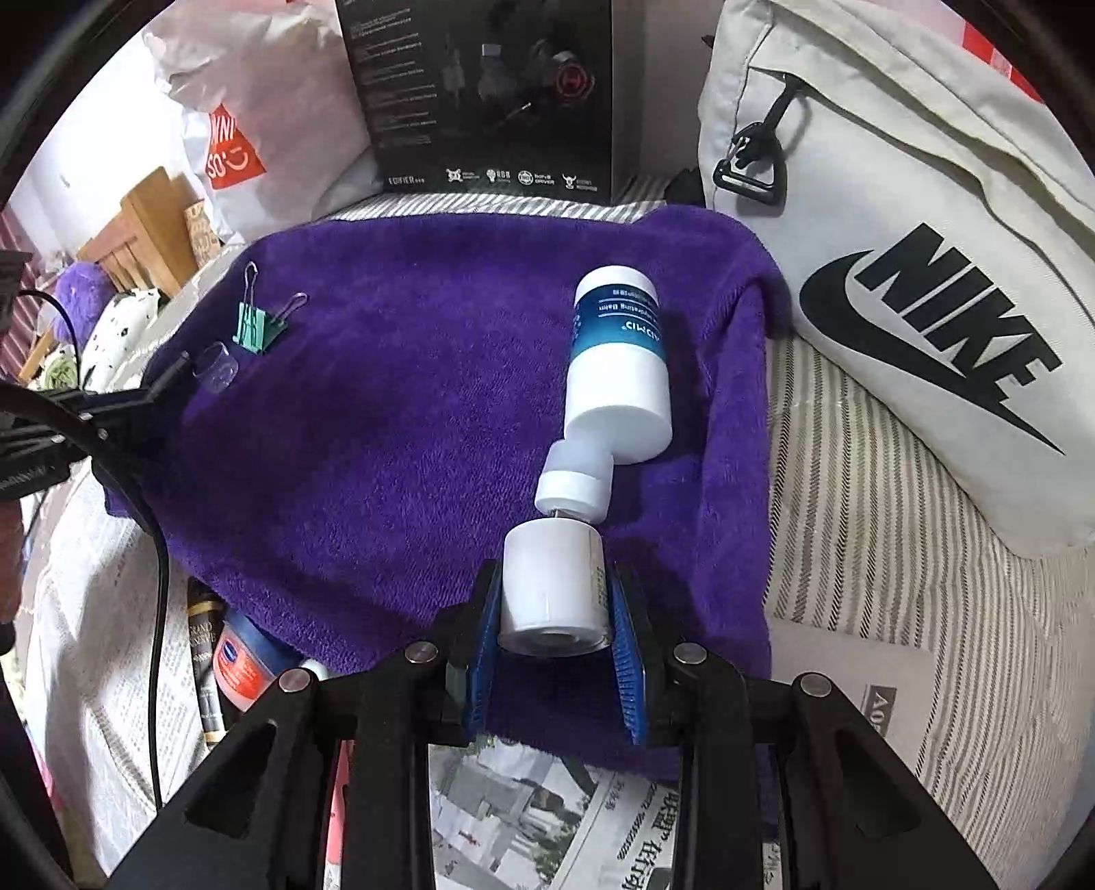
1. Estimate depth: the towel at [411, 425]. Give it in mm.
It's roughly 166 millimetres from the lens.
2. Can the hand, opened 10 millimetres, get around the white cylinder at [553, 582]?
No.
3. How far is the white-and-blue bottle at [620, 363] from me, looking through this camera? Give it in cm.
The camera is 13.0 centimetres from the white-and-blue bottle at [620, 363].
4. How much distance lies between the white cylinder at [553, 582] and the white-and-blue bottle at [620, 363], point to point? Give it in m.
roughly 0.071 metres
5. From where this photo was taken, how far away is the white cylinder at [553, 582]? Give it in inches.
The depth is 3.9 inches.
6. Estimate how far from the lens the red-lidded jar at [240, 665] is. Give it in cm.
Its depth is about 10.4 centimetres.
